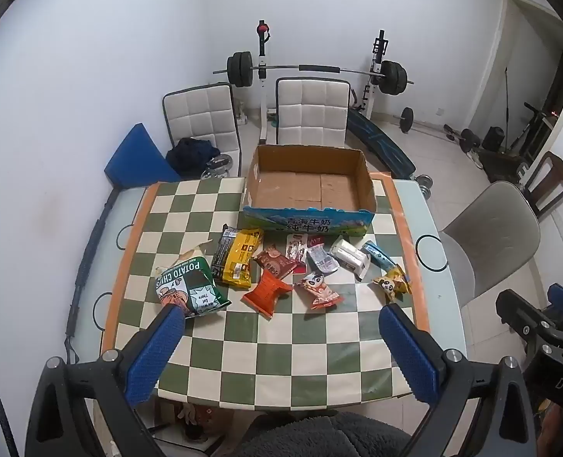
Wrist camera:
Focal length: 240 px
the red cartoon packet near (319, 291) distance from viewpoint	21 inches
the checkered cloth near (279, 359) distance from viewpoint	18 inches
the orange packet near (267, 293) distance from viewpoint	20 inches
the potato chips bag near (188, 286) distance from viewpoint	19 inches
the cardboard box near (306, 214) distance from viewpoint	22 inches
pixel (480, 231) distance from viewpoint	32 inches
